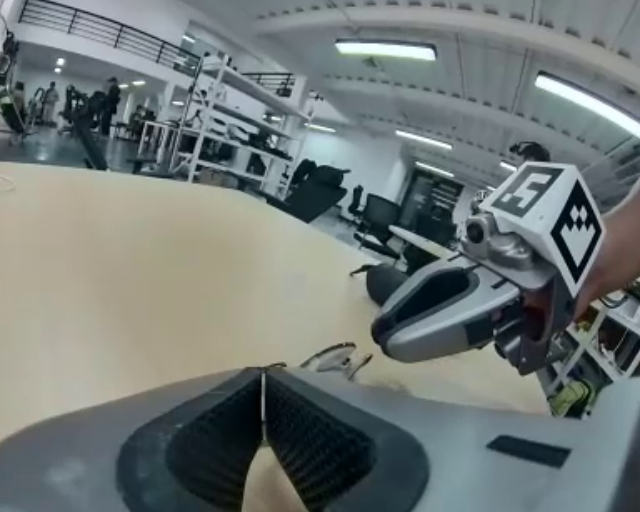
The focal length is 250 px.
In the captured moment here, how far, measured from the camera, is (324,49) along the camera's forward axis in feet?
10.26

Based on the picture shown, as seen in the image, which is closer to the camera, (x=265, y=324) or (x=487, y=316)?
(x=487, y=316)

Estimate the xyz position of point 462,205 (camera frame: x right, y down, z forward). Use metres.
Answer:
(3.154, -1.054, 5.365)

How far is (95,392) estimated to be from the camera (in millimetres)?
103

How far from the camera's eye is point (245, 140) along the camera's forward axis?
10.559 ft

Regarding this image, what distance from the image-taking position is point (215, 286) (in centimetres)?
27.4

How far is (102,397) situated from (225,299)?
16.2cm

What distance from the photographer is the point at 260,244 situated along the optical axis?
465 millimetres

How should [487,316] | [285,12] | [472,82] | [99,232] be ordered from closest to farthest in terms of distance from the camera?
1. [487,316]
2. [99,232]
3. [285,12]
4. [472,82]

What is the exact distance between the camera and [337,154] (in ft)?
16.80

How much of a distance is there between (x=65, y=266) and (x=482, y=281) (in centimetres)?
37.3

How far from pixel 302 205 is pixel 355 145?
13.515ft

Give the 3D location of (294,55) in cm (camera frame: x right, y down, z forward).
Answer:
(-27.5, -331.6, 350.5)

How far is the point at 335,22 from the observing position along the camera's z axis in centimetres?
226.9

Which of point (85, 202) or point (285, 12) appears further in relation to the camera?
point (285, 12)

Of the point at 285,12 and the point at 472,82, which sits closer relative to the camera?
the point at 285,12

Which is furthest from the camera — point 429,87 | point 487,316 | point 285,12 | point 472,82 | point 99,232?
point 429,87

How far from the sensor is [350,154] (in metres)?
5.10

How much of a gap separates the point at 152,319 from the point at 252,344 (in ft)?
0.30

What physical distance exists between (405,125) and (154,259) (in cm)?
568.1

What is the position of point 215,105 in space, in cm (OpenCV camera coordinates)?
(-120.0, -185.7, 259.8)

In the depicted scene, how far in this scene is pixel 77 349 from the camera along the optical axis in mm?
116

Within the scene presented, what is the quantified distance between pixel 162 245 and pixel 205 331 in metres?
0.17
